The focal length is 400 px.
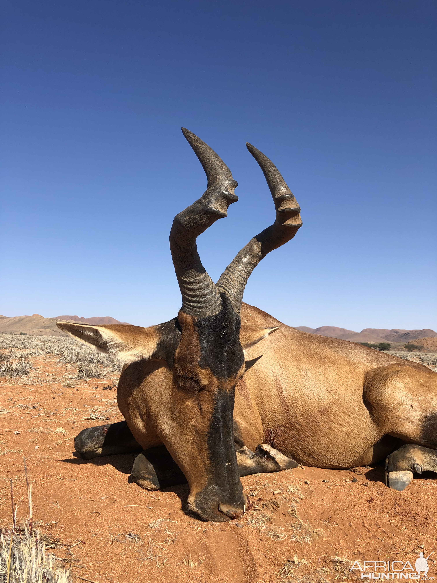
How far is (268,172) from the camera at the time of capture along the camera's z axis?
4727mm

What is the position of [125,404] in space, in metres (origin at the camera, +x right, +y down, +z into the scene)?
(-1.05, 1.27, 4.53)

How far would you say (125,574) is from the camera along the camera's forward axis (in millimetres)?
2654

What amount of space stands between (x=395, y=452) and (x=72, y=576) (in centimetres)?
365

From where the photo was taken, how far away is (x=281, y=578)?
267 cm

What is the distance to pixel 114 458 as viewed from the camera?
5.09 metres

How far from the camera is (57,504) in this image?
3.58 metres

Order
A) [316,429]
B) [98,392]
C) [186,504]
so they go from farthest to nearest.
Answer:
[98,392]
[316,429]
[186,504]

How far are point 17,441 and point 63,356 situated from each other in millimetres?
10236

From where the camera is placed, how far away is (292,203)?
4.63 m

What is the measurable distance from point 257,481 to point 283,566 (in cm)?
149

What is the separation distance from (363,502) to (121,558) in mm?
2327

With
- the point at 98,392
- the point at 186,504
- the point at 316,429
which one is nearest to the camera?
the point at 186,504

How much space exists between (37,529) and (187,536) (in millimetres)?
1090

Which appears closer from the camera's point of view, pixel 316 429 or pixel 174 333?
pixel 174 333

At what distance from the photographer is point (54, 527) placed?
314 cm

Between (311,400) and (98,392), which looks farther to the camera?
(98,392)

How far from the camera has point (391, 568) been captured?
9.31ft

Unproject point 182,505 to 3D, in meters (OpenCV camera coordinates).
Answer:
(-0.33, 1.93, 3.65)

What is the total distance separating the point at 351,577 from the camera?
107 inches

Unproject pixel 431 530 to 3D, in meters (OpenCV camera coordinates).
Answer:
(1.77, 1.99, 3.36)

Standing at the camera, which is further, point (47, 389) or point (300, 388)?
point (47, 389)

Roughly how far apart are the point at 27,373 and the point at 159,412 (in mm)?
9012
